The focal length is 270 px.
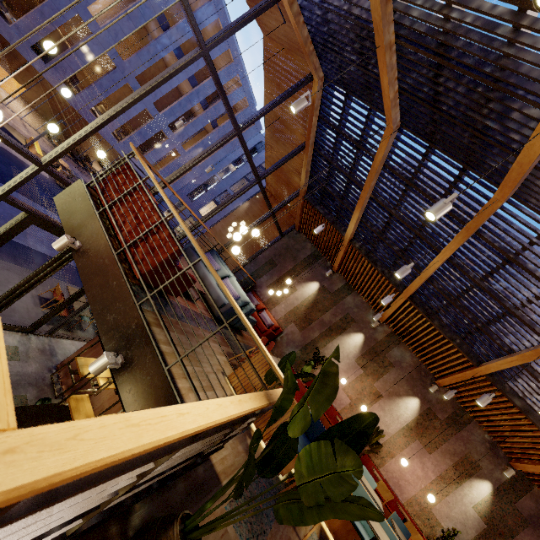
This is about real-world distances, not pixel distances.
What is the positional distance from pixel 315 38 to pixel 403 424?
37.1ft

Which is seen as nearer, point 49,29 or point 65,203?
point 65,203

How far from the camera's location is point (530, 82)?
10.6 ft

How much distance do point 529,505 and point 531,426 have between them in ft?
9.11

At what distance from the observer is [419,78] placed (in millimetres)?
4520

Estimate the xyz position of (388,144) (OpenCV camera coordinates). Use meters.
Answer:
(2.82, -2.98, 6.43)

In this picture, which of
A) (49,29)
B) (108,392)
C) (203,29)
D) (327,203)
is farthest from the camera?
(203,29)

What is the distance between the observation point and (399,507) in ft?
24.6

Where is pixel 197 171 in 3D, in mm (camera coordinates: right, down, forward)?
(-7394, -10074, 27672)

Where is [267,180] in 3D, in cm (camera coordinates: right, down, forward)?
(-15, -444, 1348)

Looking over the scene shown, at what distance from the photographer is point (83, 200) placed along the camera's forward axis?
4684 millimetres

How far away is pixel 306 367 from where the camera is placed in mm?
7000

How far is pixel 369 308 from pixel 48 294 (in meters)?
12.1

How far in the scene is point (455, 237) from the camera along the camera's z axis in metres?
6.05

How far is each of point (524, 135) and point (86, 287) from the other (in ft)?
21.6

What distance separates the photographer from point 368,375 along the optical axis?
9.74m

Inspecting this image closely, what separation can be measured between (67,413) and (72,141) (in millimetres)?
6049

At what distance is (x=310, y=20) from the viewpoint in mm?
5812

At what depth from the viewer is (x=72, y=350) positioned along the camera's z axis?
9312 millimetres

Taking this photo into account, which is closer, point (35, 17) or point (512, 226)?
point (512, 226)

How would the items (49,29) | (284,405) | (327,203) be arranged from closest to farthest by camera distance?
(284,405), (327,203), (49,29)

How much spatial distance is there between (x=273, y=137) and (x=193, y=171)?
61.5ft

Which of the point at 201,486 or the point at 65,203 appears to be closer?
the point at 201,486
